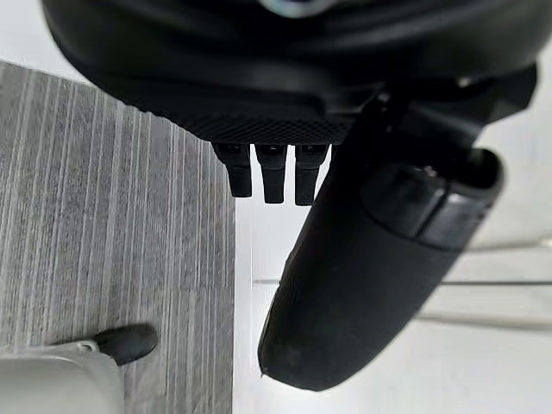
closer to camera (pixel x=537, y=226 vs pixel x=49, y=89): Pixel x=537, y=226
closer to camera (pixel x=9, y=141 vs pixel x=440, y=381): Pixel x=440, y=381
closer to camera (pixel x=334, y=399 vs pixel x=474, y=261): Pixel x=474, y=261
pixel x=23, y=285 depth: 44.7 centimetres
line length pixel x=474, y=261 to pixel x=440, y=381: 13.2 centimetres
